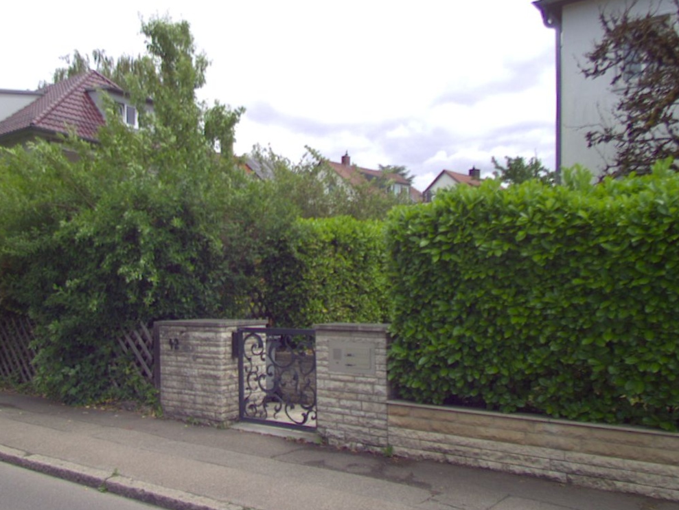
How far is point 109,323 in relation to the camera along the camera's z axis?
329 inches

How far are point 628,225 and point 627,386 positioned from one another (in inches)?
43.8

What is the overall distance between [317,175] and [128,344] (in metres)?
13.2

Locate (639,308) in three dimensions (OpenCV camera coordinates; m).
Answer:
(2.00, 0.37, 5.09)

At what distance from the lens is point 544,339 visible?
18.2 feet

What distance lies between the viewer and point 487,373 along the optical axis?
5.79m

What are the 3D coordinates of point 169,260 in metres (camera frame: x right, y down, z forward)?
(-2.08, 0.06, 8.17)

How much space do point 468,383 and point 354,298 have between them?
454 centimetres

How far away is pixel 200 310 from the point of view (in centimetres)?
878

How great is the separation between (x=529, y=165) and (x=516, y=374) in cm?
2378

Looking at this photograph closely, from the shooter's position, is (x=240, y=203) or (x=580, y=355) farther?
(x=240, y=203)

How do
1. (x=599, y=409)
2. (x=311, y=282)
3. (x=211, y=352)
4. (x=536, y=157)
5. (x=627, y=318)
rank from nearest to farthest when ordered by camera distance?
1. (x=627, y=318)
2. (x=599, y=409)
3. (x=211, y=352)
4. (x=311, y=282)
5. (x=536, y=157)

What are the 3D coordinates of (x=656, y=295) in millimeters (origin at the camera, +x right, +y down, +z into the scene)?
(2067, 275, 5014)

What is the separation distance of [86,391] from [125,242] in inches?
84.5

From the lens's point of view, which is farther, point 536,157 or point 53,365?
point 536,157

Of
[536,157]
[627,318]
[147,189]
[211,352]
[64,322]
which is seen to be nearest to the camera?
[627,318]

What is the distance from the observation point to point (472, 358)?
5.79m

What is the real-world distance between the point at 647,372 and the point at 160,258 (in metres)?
5.14

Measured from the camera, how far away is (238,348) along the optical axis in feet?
24.2

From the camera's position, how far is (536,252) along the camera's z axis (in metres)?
5.40

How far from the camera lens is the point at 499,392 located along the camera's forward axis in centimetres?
580

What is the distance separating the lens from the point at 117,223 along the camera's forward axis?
7848 mm

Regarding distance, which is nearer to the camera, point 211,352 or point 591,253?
point 591,253
